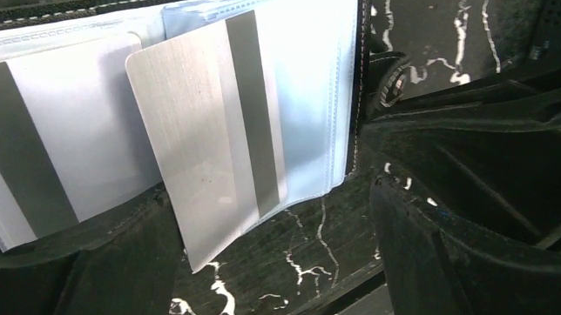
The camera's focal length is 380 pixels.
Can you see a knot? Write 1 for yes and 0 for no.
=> 0
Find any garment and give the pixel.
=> not visible
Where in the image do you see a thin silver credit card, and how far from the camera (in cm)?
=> column 201, row 152, 12 cm
